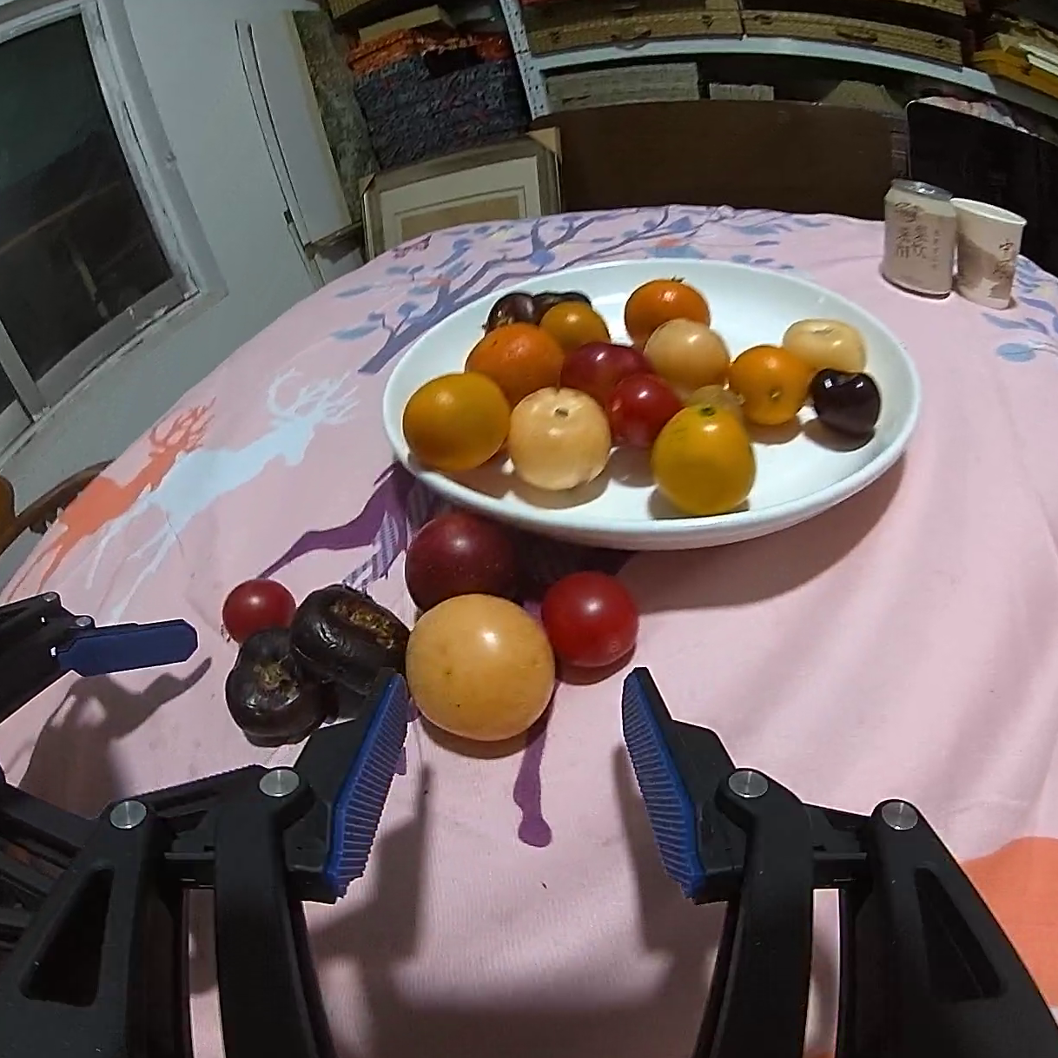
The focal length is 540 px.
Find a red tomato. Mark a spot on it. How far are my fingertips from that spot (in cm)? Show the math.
Where the fingertips would meet: at (521, 693), depth ≈ 12.9 cm
Red tomato: at (588, 611), depth ≈ 15.2 cm
Forward = object depth - fingertip depth = 15.2 - 12.9 = 2.3 cm
Right of the fingertips ≈ 1.9 cm
Down from the fingertips ≈ -1.8 cm
Straight-line distance = √(forward² + right² + down²) = √(2.3² + 1.9² + (-1.8)²) = 3.5 cm
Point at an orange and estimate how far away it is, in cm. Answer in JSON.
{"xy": [771, 379], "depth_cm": 19.0}
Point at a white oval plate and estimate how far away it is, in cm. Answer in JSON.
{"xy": [810, 473], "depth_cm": 18.8}
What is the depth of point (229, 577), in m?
0.235
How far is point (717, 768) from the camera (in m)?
0.081
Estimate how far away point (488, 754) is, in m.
0.151
